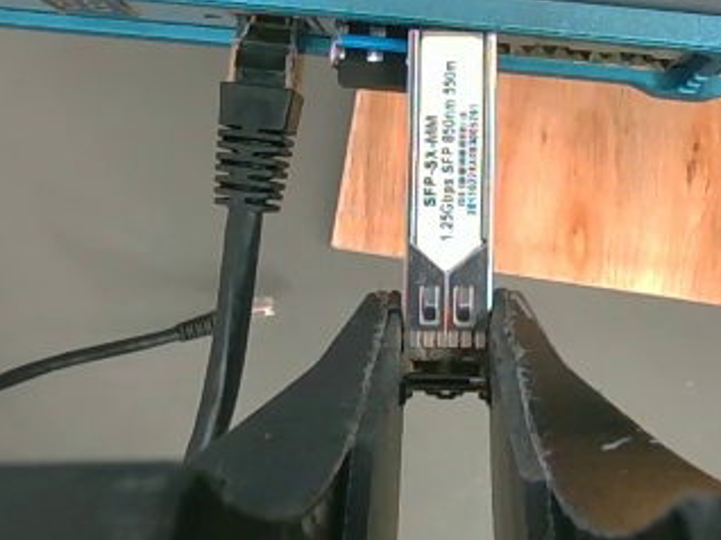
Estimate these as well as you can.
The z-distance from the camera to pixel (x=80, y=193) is 44 centimetres.
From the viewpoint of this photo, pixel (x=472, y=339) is 13 centimetres away.
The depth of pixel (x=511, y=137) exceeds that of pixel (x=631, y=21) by 29 centimetres.
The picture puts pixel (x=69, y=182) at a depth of 45 centimetres.
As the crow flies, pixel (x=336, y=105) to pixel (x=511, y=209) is 10 centimetres.
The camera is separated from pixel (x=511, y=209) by 41 centimetres.
